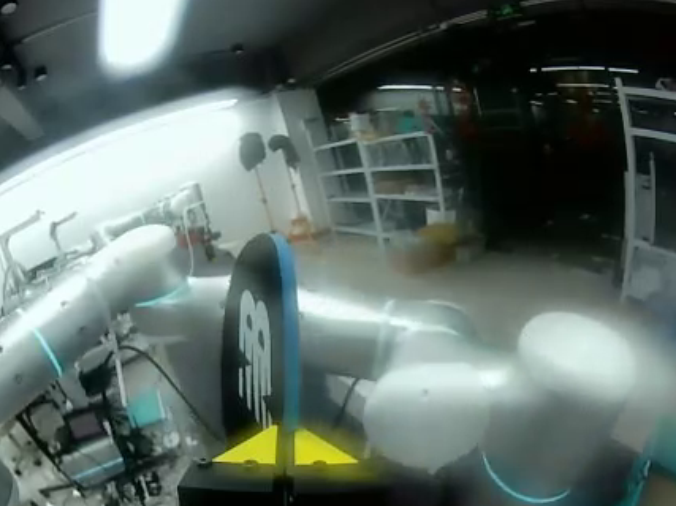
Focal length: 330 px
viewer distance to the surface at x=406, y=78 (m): 4.113
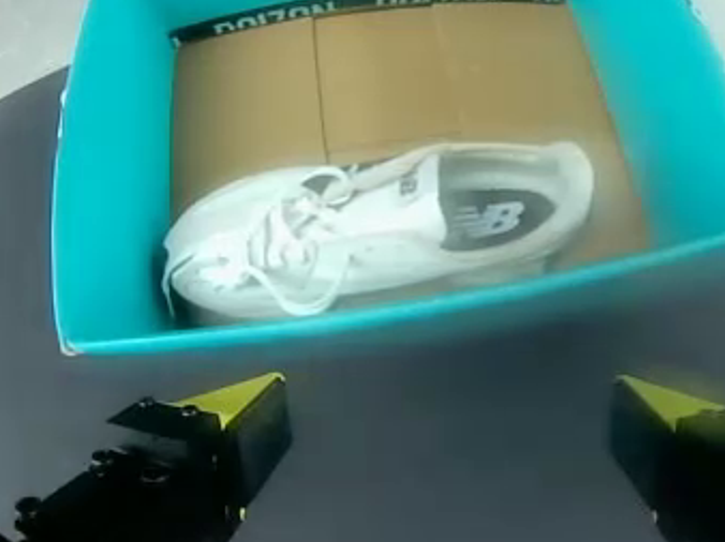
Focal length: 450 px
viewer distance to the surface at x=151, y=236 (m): 0.316
